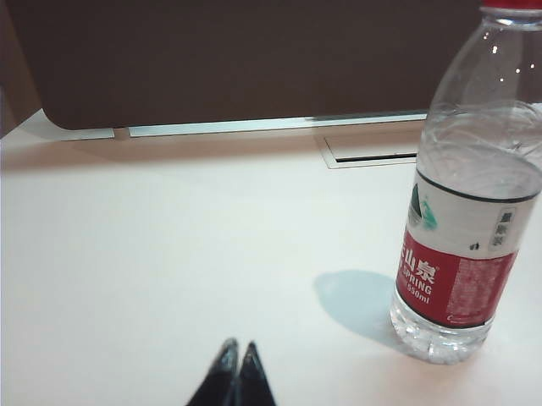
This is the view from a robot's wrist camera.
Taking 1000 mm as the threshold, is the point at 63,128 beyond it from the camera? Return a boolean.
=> false
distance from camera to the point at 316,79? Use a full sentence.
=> The distance from the camera to the point at 316,79 is 584 mm.
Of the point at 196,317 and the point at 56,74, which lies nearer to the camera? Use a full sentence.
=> Looking at the point at 196,317 and the point at 56,74, the camera sits closer to the point at 196,317.
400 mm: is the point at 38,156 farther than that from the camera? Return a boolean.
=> true
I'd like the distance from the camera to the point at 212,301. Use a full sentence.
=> From the viewpoint of this photo, the point at 212,301 is 311 mm away.
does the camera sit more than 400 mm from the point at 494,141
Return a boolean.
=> false
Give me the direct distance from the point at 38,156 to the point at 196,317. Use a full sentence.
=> In the real scene, the point at 38,156 and the point at 196,317 are separated by 426 mm, point to point.
